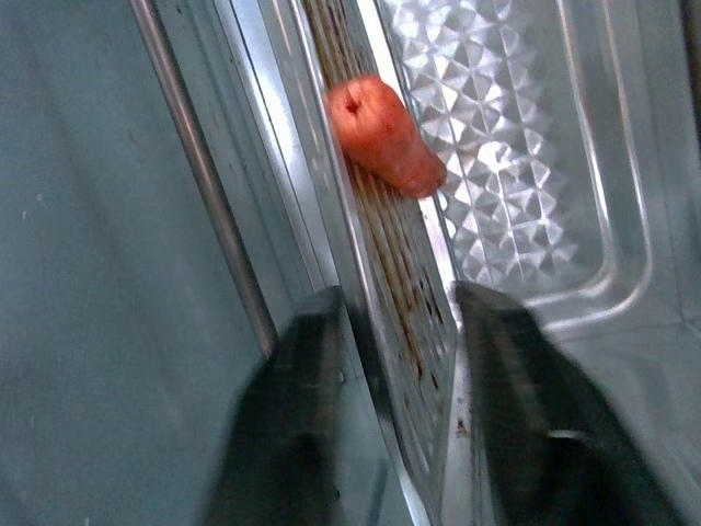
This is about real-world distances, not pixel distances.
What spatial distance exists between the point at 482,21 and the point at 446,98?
0.139 ft

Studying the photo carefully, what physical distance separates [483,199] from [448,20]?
101mm

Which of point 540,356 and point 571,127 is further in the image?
point 571,127

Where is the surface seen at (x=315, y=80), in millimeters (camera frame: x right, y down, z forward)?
(-6, -41, 97)

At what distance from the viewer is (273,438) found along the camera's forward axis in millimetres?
64

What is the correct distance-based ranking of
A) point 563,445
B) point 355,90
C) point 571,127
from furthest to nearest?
point 571,127, point 355,90, point 563,445

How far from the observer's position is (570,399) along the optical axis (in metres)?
0.065

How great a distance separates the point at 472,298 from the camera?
0.294 feet

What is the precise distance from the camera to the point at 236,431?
67mm

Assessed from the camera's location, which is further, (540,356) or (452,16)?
(452,16)

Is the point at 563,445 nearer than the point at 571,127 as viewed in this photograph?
Yes

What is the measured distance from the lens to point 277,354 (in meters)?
0.076

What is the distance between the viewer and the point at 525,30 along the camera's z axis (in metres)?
0.227

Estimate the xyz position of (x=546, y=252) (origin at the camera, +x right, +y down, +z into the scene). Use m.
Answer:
(0.117, -0.006, 0.251)

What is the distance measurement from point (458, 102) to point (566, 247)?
10.3cm

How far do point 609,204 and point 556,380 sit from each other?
19.9cm

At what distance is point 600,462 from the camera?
0.058 m

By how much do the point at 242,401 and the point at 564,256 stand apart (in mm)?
230

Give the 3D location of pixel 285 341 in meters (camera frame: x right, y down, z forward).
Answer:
(-0.011, 0.014, 0.078)

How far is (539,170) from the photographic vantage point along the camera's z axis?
9.56 inches

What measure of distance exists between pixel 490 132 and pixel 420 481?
7.99 inches

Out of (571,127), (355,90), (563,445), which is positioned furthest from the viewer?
(571,127)

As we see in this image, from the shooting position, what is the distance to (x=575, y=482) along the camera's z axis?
0.198ft
